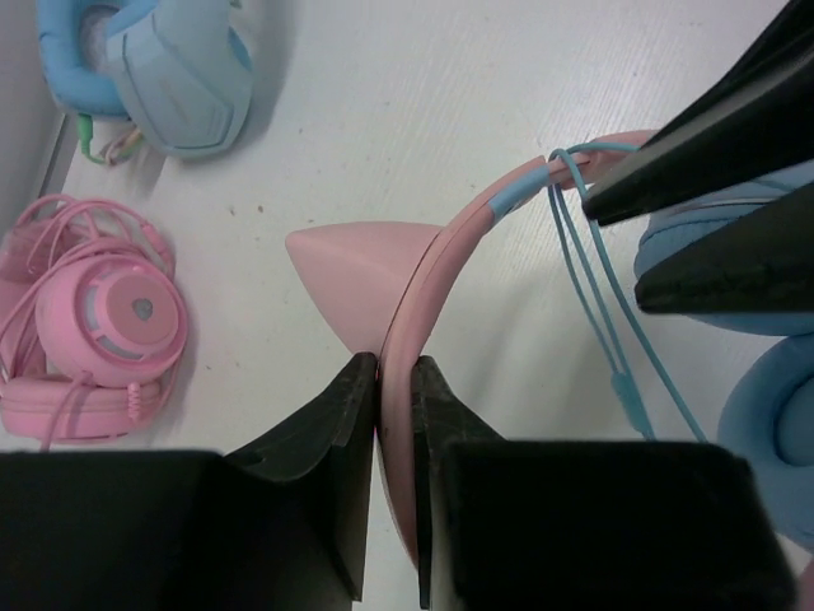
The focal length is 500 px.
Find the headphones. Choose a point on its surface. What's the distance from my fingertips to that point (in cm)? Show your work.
Where the fingertips would meet: pixel (390, 366), depth ~ 14.9 cm
Headphones: pixel (89, 306), depth ~ 33.6 cm
Ahead = object depth - fingertip depth = 33.6 - 14.9 = 18.7 cm
Right of the fingertips ~ -21.3 cm
Down from the fingertips ~ -2.0 cm
Total distance = sqrt(ahead**2 + right**2 + down**2) = sqrt(18.7**2 + (-21.3)**2 + (-2.0)**2) = 28.4 cm
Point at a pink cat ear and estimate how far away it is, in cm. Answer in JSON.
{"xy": [354, 267], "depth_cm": 15.2}
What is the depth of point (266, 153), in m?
0.401
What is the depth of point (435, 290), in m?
0.141
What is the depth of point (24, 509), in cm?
3.2
